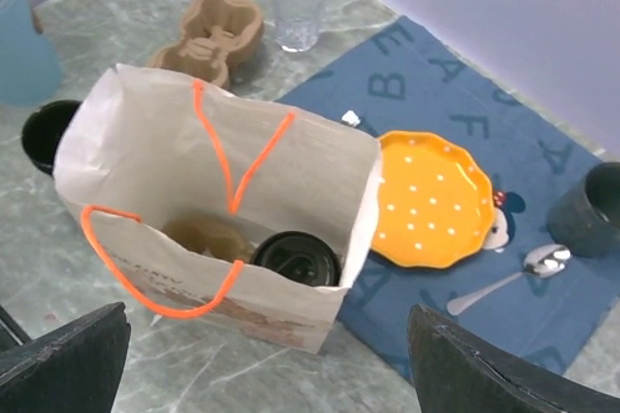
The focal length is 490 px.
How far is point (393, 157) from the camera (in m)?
0.651
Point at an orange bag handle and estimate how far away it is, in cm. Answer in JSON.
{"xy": [225, 287], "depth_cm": 28.2}
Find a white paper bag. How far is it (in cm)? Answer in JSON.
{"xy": [139, 156], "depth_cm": 42.5}
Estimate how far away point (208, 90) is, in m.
0.361
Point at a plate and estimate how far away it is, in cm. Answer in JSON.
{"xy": [435, 191], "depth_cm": 63.5}
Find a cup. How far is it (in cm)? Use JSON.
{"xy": [615, 204], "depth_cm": 59.6}
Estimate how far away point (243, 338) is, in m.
0.565
